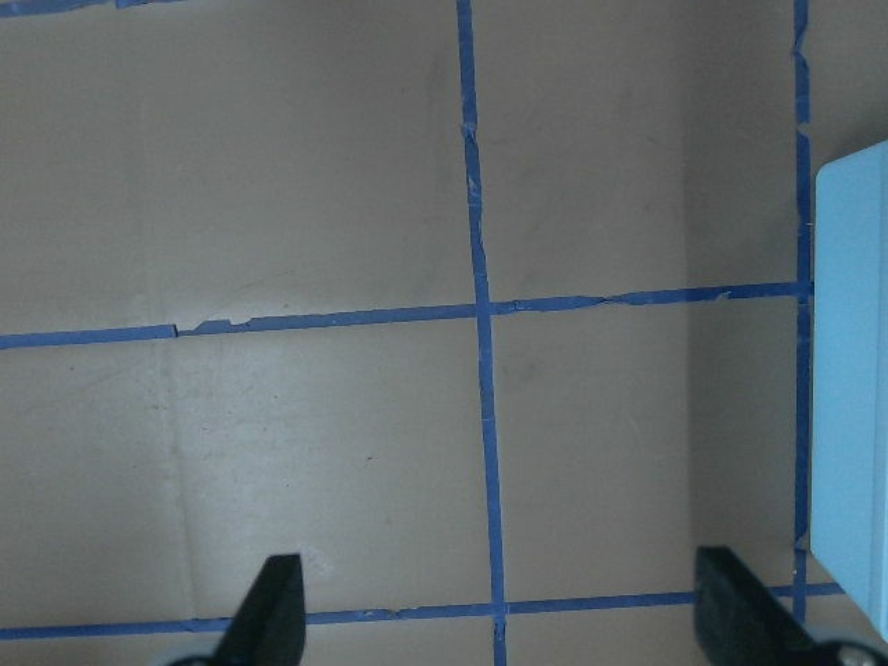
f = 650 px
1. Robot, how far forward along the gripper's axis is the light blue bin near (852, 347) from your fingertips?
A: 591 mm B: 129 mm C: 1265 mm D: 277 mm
D
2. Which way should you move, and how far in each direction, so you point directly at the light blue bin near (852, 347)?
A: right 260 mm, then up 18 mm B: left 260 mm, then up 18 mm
A
